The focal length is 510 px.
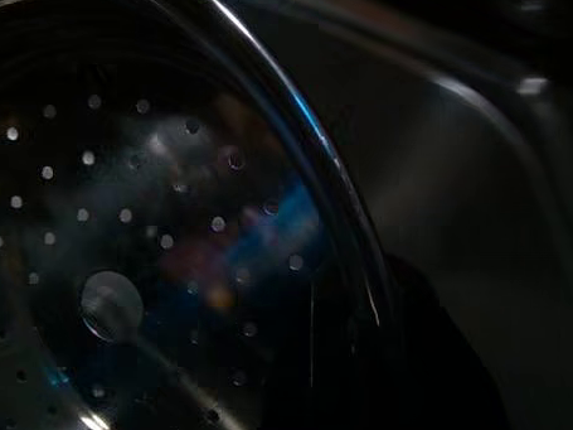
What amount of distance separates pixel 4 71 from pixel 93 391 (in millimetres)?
95

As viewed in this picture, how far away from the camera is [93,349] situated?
153 millimetres

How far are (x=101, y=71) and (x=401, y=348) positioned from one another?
0.108 m

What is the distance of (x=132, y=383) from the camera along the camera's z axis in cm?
15.1

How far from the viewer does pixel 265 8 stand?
1.057 ft

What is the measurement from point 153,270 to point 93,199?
27mm

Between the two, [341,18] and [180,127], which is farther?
[341,18]

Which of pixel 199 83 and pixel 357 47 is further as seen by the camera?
pixel 357 47

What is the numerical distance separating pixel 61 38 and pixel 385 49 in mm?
242

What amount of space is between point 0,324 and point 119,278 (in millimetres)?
42

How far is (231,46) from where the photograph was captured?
0.073m

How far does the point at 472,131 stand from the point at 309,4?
0.447 ft

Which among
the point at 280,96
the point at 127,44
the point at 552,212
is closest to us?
the point at 280,96

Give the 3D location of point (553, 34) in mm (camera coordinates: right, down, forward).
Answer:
(191, -129, 339)

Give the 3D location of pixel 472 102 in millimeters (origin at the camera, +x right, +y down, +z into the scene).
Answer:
(124, -75, 322)

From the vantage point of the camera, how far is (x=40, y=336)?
6.18 inches

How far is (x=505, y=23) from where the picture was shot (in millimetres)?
338

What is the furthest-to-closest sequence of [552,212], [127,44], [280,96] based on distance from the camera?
[552,212]
[127,44]
[280,96]

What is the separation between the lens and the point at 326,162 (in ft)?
0.234

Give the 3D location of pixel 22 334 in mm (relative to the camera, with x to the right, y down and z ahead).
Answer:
(-80, 36, 157)

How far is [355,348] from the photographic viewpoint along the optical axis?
73 millimetres

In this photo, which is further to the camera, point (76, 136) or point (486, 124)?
point (486, 124)

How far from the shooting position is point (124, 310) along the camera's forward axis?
0.148m
